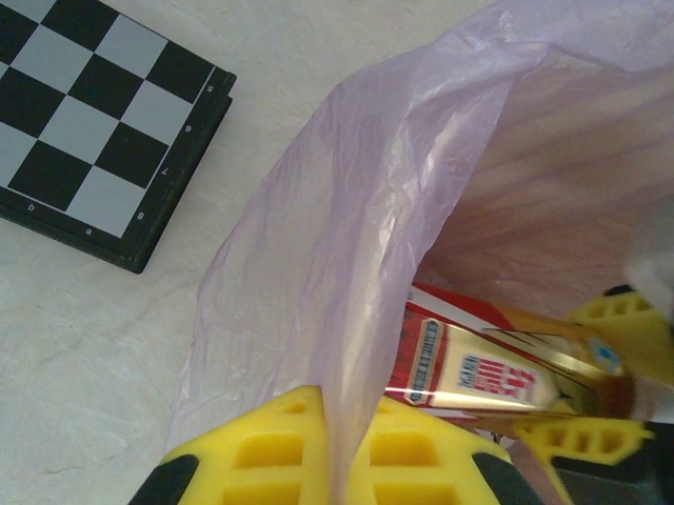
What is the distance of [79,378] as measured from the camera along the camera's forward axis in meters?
0.316

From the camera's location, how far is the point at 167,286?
13.58 inches

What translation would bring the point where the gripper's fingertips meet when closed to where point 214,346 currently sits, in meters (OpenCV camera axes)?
(-0.097, 0.041, 0.246)

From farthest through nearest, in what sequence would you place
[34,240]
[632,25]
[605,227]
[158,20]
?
1. [158,20]
2. [34,240]
3. [605,227]
4. [632,25]

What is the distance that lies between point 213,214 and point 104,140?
0.101m

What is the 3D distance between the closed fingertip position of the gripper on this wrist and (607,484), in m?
0.122

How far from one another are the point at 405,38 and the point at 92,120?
0.330 meters

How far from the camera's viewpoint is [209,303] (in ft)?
1.139

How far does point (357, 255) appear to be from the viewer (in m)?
0.081

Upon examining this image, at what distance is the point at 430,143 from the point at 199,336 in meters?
0.302

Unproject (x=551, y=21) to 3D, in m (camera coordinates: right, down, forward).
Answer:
(0.059, -0.062, 0.109)

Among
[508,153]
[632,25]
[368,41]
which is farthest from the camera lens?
[368,41]

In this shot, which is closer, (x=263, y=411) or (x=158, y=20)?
(x=263, y=411)

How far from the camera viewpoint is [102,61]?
1.027ft

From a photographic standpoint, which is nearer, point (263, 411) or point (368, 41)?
point (263, 411)

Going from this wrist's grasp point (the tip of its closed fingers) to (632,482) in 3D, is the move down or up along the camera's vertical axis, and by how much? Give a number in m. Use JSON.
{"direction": "down", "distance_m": 0.043}

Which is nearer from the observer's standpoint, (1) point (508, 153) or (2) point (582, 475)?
(2) point (582, 475)

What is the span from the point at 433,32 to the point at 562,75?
0.383 m

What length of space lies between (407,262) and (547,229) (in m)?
0.207

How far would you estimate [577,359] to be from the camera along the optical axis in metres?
0.189

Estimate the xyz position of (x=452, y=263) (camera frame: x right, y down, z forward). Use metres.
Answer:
(0.095, 0.008, 0.322)

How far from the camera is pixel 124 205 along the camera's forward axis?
12.02 inches

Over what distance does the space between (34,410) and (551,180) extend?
379 mm

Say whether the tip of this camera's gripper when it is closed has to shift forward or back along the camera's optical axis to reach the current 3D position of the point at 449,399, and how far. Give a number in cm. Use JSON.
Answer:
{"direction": "forward", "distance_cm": 7.3}

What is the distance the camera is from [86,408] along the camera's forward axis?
1.033 ft

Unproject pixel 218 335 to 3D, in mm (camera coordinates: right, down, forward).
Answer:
(-92, 67, 340)

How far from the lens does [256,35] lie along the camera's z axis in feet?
1.310
